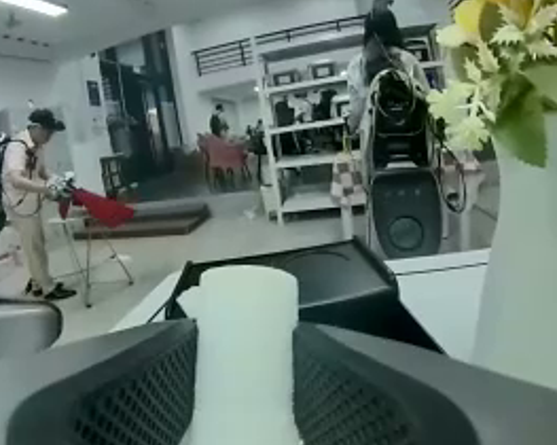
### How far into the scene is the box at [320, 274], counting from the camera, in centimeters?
About 37.3 centimeters

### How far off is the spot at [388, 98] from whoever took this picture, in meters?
About 1.337 meters

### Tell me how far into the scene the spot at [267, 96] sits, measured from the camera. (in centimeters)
About 315.5 centimeters

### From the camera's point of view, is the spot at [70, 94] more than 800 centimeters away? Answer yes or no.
No

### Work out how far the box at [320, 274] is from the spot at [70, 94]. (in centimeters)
About 522.8 centimeters

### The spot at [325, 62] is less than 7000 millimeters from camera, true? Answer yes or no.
Yes

